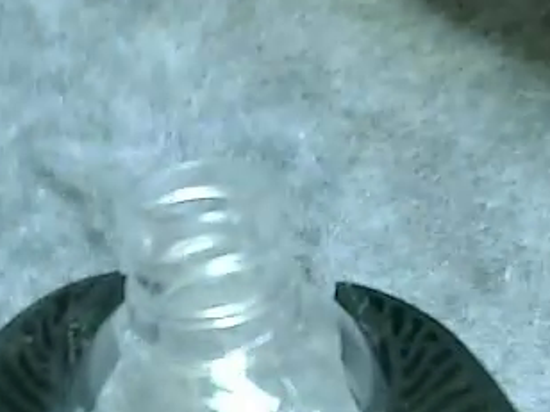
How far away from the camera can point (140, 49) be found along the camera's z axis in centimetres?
15.3

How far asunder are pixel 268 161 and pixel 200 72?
22mm

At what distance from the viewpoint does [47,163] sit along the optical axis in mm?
156

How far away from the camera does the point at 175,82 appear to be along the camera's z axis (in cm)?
15.5

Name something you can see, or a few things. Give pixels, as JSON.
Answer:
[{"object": "clear bottle", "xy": [213, 343]}]

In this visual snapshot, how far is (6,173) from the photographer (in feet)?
0.513

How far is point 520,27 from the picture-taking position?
15.5cm

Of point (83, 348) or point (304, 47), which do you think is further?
point (304, 47)

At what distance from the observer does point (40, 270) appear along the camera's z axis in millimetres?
160

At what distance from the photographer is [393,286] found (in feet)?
0.535

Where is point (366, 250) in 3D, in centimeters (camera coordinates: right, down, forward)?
(1.8, 0.9, 16.1)

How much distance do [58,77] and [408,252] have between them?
3.03 inches

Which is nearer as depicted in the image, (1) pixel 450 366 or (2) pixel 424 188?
(1) pixel 450 366

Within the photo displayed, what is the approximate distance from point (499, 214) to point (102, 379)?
0.291 ft

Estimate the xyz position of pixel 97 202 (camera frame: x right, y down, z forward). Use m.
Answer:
(-0.035, -0.001, 0.158)

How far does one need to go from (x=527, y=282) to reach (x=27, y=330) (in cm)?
10.0

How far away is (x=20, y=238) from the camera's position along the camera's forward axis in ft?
0.521
